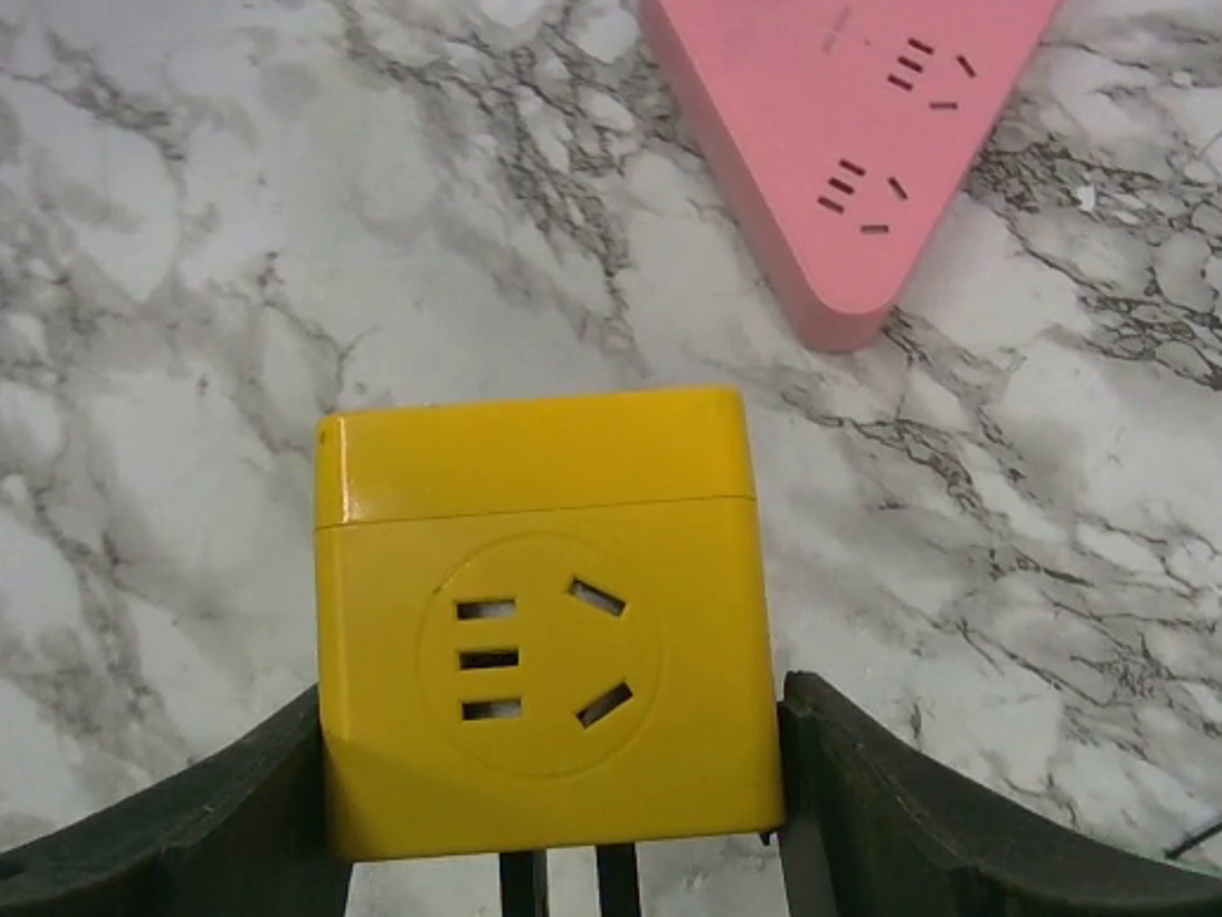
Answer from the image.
versus the yellow cube at (x=548, y=657), the pink triangular power strip in camera depth: farther
To place the pink triangular power strip at the yellow cube at (x=548, y=657), the robot would have to move it horizontally to the left in the image.
Toward the yellow cube at (x=548, y=657), the pink triangular power strip must move in the image in this vertical direction: down.
